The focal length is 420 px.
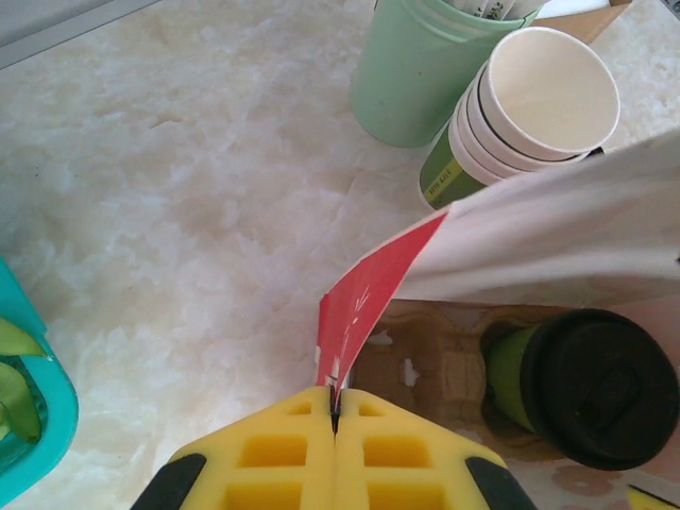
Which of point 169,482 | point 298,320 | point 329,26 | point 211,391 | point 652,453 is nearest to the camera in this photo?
point 169,482

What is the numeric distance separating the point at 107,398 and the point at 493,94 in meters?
0.34

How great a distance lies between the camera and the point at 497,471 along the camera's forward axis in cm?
6.1

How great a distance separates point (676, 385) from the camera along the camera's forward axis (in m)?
0.22

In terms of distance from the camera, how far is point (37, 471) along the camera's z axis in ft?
0.67

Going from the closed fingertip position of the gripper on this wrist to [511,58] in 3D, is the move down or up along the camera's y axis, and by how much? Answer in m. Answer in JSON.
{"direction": "up", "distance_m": 0.165}

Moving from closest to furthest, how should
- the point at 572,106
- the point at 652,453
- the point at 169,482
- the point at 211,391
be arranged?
the point at 169,482 < the point at 652,453 < the point at 572,106 < the point at 211,391

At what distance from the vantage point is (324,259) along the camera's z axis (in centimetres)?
36.4

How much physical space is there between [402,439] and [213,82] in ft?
1.29

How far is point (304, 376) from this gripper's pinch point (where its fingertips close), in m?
0.25

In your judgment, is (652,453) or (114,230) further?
(114,230)

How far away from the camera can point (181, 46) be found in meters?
0.39

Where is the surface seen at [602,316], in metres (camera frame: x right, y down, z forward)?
(0.153, 0.033, 0.234)

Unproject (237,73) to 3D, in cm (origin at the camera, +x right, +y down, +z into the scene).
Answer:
(-9.1, -17.6, 39.6)

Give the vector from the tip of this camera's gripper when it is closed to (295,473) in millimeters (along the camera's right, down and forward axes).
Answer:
(-6, -3, -34)

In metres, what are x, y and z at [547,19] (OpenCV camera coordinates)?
(0.216, -0.240, 0.416)

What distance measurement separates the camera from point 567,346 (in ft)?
0.73

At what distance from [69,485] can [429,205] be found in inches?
13.95

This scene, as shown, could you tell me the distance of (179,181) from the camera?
360 millimetres

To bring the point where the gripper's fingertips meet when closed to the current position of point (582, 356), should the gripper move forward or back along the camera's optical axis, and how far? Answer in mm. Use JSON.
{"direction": "forward", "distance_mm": 130}

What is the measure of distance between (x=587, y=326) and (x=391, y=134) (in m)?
0.24

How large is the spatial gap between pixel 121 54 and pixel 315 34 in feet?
0.61

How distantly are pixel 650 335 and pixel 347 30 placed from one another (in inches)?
14.92

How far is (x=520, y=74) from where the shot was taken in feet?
0.94

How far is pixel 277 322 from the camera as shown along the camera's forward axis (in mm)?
344

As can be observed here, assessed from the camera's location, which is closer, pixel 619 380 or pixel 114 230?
pixel 619 380

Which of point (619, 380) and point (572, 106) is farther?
point (572, 106)
